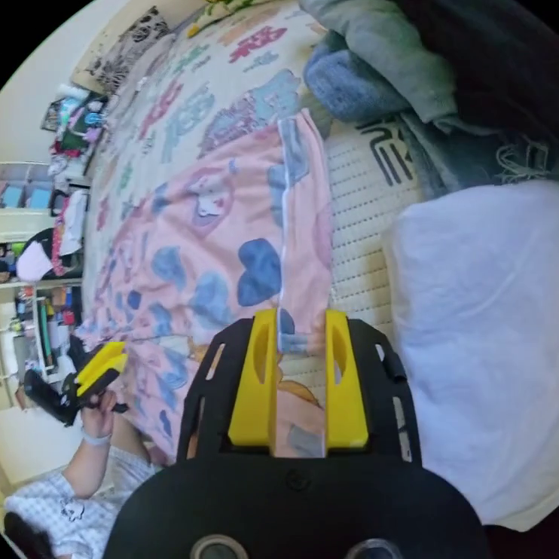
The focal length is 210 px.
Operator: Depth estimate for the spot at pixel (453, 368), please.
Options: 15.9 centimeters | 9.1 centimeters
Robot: 9.1 centimeters
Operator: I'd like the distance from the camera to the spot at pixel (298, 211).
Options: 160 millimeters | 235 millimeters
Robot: 160 millimeters
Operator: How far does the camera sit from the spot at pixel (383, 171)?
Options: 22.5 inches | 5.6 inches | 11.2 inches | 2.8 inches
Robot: 5.6 inches
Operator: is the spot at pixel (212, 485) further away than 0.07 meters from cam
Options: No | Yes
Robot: No
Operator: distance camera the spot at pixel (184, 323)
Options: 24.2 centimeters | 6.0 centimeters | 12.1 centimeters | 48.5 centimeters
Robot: 24.2 centimeters
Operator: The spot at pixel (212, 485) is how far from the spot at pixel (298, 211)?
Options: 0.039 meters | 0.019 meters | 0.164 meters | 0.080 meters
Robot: 0.164 meters
